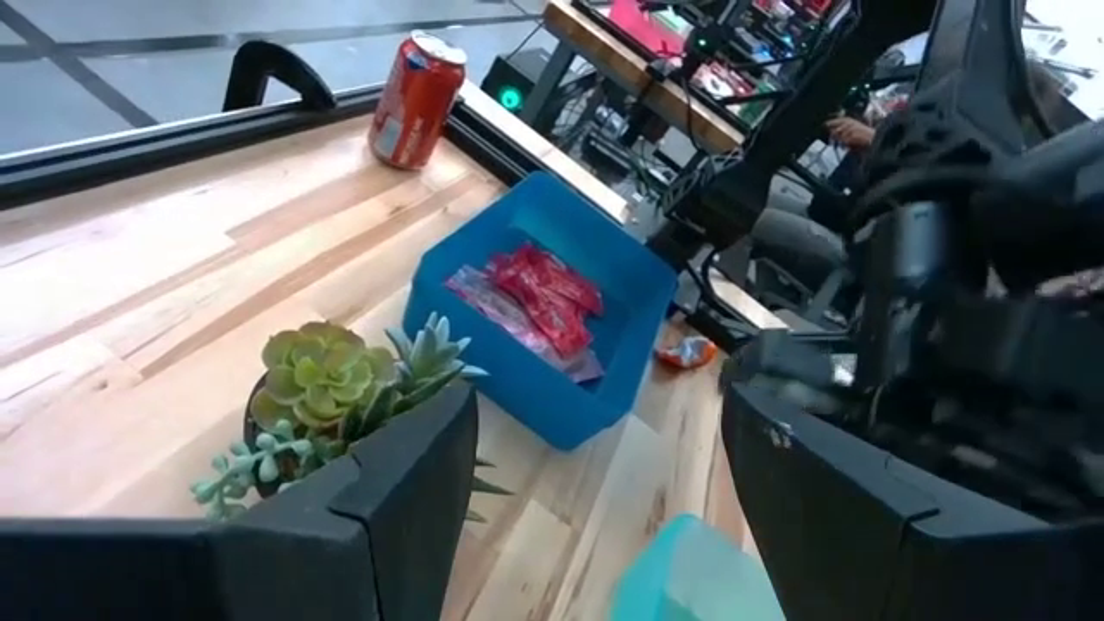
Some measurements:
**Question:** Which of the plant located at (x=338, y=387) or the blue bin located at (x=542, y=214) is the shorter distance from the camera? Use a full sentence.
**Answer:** Looking at the plant located at (x=338, y=387) and the blue bin located at (x=542, y=214), the camera sits closer to the plant.

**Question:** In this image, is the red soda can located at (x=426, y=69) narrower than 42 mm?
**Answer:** no

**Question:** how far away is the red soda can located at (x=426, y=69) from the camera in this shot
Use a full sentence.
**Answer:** The distance between the lens and the red soda can located at (x=426, y=69) is 509 mm.

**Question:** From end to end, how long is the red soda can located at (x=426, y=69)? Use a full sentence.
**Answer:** In the real world, the longest dimension of the red soda can located at (x=426, y=69) is about 126 mm.

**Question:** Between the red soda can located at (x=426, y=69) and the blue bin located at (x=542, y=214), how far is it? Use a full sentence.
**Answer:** The segment joining the blue bin located at (x=542, y=214) and the red soda can located at (x=426, y=69) has a length of 181 mm.

